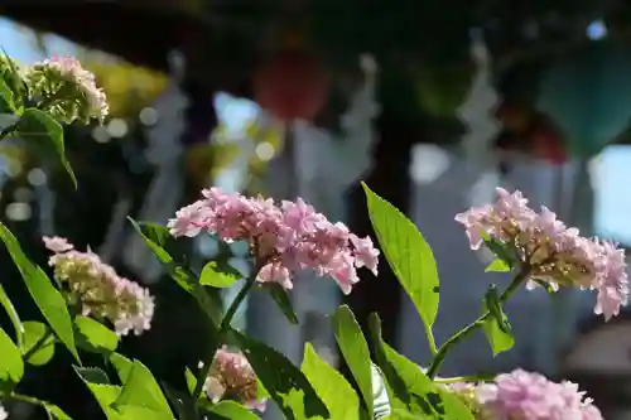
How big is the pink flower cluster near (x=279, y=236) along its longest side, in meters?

0.130 meters

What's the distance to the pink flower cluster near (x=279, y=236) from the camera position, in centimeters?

92.1 centimeters

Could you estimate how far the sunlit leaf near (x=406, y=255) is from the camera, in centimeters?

95.1 centimeters

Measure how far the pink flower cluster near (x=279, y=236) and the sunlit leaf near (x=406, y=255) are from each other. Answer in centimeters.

8.8 centimeters

